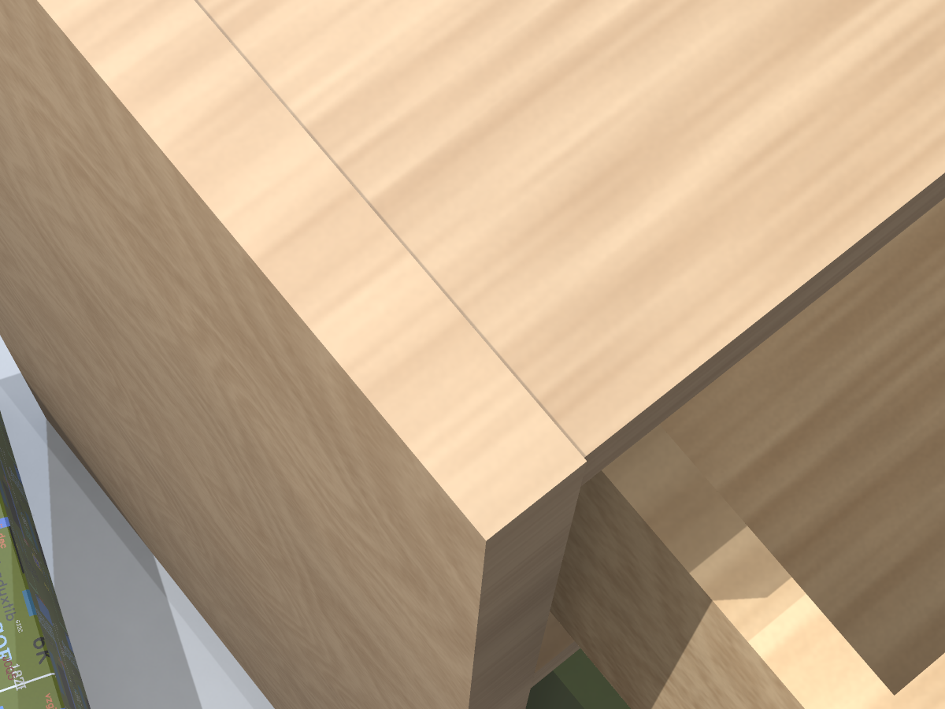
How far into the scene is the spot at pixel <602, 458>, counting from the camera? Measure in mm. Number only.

220

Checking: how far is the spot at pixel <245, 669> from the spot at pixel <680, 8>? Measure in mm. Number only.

463

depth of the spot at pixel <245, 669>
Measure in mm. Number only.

665

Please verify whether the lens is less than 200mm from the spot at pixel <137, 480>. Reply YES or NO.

NO

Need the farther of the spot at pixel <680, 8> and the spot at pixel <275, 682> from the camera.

spot at pixel <275, 682>

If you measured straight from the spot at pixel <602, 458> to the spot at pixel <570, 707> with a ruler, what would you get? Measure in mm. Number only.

148

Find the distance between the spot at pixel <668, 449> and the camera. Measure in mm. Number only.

246

